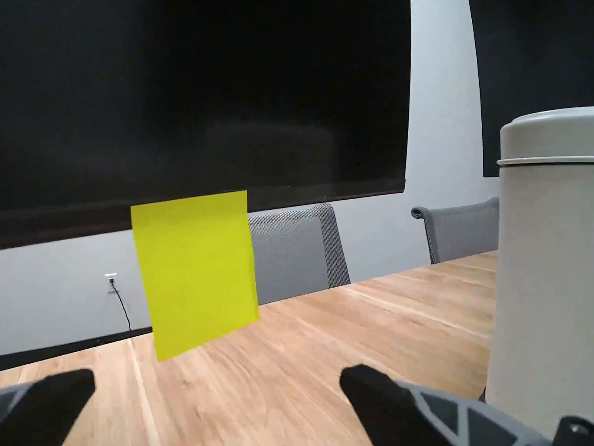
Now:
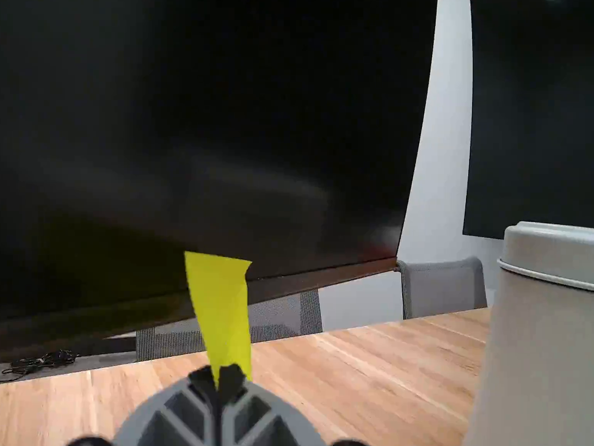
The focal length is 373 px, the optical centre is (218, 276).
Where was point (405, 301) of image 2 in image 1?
[431, 246]
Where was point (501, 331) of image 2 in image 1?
[509, 224]
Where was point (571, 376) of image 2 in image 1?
[580, 249]
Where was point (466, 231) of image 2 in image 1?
[486, 174]
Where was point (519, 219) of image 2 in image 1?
hidden
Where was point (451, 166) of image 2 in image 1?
[462, 111]
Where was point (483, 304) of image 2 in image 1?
hidden
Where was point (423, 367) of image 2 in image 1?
[451, 301]
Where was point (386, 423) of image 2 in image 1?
[417, 350]
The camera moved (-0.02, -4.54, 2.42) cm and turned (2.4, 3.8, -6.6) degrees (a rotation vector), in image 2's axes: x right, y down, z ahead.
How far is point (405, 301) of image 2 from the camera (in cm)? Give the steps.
Match in image 1: (431, 246)
Lens distortion: too large to triangulate
Depth ≈ 101.0 cm
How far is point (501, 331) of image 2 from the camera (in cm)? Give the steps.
Match in image 1: (509, 224)
Lens distortion: too large to triangulate
Depth ≈ 25.6 cm
